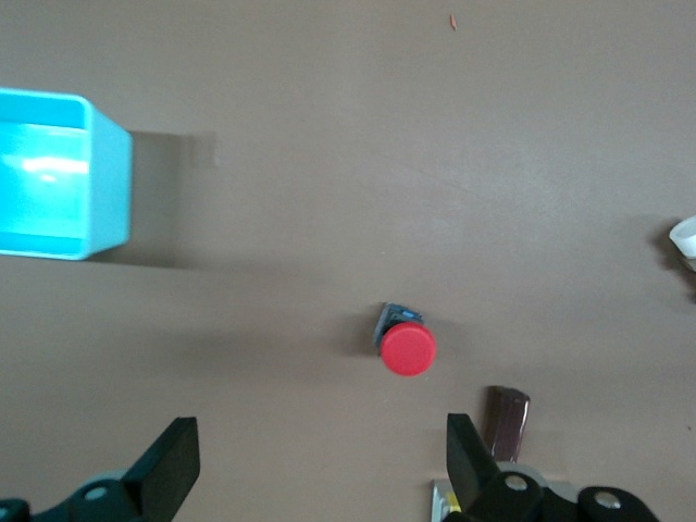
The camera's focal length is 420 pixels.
Q1. Does the point at (37, 314) sit beyond the 80 centimetres mark from the camera?
A1. No.

Q2. Does the point at (608, 121) sit beyond the 20 centimetres mark from the camera?
A2. Yes.

Q3. Does the point at (514, 355) sit beyond the 80 centimetres mark from the camera?
A3. No.

Q4. Does the point at (197, 138) sit beyond the 20 centimetres mark from the camera?
A4. Yes.

Q5. Does the point at (555, 79) sit beyond the 70 centimetres mark from the camera?
A5. No.

Q6. Does the point at (679, 287) sit beyond the 30 centimetres mark from the camera?
A6. Yes.

Q7. Distance of the point at (555, 79) relative to the point at (37, 314)?
A7. 49 centimetres.

Q8. The point at (296, 122) is how far from the camera?
A8. 35 centimetres.

